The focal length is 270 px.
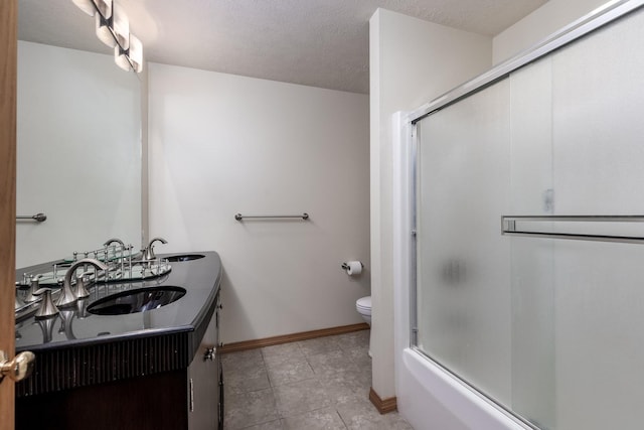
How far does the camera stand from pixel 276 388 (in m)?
1.79

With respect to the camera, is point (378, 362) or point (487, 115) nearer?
point (487, 115)

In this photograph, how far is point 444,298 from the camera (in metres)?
1.45

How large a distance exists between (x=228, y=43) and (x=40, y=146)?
1362 mm

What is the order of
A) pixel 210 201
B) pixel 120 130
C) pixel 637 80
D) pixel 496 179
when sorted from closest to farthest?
pixel 637 80
pixel 496 179
pixel 120 130
pixel 210 201

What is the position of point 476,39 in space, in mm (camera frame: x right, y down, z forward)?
(1054, -1195, 1874)

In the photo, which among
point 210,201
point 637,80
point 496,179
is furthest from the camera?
point 210,201

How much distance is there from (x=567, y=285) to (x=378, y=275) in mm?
838

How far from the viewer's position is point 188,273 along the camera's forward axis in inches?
53.8

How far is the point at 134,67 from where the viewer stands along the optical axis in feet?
5.64

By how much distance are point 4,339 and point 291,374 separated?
1.75 m

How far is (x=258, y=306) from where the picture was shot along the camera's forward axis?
238cm

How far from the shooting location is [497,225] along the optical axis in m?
1.23

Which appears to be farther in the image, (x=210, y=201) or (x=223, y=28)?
(x=210, y=201)

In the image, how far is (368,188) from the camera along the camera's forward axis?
2734 mm

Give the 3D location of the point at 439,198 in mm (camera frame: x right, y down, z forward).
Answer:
(630, -86, 1475)

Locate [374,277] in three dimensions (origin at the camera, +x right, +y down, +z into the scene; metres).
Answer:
(0.32, 0.38, 1.67)

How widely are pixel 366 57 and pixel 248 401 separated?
2495 mm

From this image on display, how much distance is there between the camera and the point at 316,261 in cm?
256

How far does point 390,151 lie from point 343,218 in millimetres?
1113

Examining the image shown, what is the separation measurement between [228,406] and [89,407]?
1158mm

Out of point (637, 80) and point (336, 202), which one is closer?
point (637, 80)

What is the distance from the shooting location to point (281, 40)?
1.88 m
